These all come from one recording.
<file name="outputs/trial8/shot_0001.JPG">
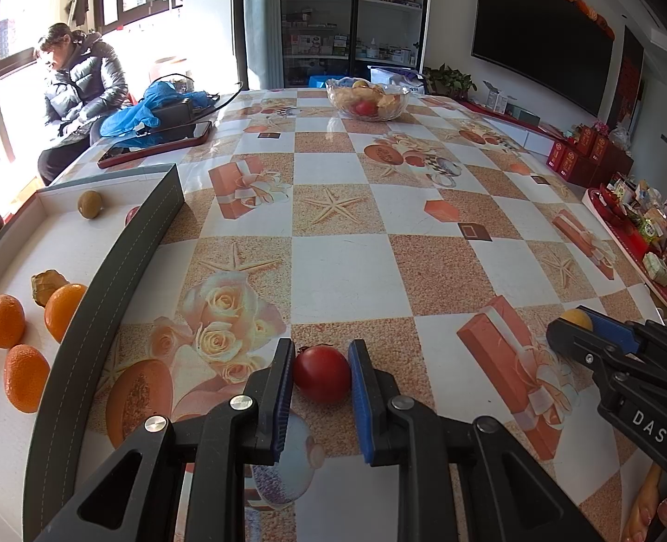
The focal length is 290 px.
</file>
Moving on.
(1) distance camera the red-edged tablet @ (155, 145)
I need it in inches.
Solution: 11.2 in
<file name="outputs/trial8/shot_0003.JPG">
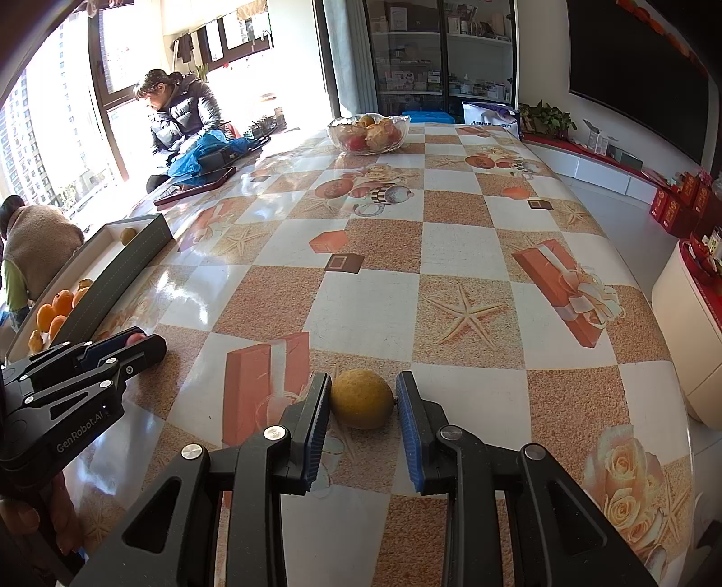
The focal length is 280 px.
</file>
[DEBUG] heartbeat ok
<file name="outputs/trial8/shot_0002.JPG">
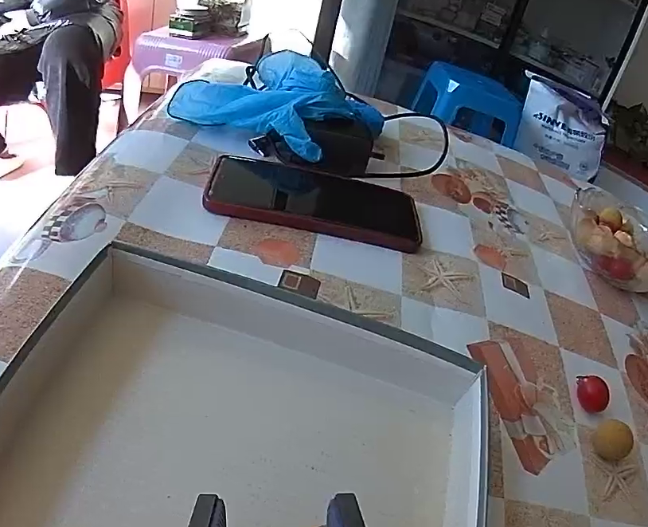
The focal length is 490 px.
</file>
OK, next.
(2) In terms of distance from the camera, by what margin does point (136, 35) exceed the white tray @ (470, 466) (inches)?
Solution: 52.4 in
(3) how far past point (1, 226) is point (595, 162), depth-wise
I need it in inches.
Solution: 20.7 in
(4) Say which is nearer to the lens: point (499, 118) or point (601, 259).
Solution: point (601, 259)
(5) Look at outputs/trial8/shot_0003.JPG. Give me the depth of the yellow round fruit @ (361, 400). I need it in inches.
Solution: 4.1 in
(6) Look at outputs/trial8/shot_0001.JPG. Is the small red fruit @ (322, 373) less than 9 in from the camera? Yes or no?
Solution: yes
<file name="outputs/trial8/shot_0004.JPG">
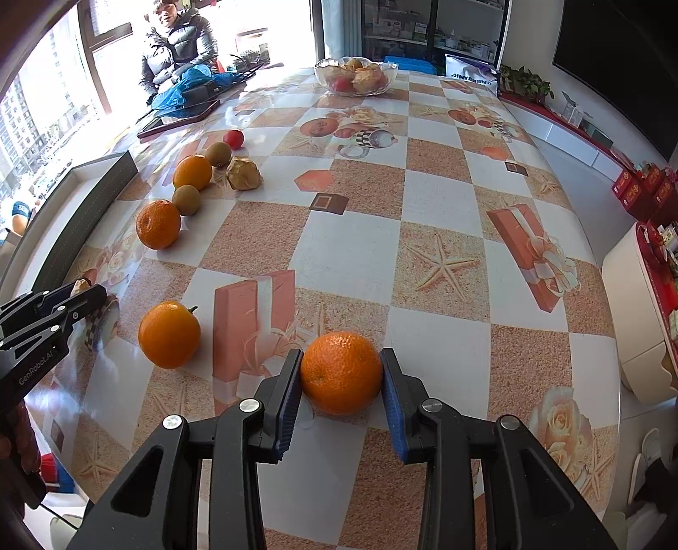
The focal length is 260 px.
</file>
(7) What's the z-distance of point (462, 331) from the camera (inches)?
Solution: 5.2 in
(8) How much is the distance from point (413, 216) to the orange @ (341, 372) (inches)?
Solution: 5.0 in
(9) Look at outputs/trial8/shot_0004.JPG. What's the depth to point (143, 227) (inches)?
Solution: 5.7 in
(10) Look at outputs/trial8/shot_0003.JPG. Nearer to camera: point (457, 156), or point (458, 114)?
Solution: point (457, 156)
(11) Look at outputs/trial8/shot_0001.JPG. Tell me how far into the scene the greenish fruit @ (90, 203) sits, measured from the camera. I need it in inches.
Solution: 7.0 in
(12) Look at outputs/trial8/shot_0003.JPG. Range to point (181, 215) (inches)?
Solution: 12.3 in
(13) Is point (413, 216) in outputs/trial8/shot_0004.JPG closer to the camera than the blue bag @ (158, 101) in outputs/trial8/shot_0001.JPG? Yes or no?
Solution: yes
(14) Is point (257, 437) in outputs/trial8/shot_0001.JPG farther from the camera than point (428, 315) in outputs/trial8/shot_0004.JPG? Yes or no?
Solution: no
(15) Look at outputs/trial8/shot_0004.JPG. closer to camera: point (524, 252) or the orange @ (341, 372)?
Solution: the orange @ (341, 372)
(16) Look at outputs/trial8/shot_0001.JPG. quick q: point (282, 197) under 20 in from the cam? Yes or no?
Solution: yes
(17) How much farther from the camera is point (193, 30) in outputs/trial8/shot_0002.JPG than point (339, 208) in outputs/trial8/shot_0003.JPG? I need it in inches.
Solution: 30.7 in
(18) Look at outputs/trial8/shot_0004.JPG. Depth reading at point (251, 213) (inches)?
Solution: 7.1 in
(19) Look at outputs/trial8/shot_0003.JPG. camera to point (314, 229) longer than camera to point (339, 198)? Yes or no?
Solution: no
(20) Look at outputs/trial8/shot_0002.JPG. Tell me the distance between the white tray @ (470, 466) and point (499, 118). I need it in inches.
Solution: 57.2 in
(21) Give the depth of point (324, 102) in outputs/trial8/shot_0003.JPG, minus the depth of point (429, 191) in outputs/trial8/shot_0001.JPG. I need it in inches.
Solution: 38.7 in
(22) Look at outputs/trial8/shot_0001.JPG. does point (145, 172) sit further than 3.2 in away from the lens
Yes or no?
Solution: yes
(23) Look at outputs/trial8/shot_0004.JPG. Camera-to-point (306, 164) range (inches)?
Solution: 8.3 in
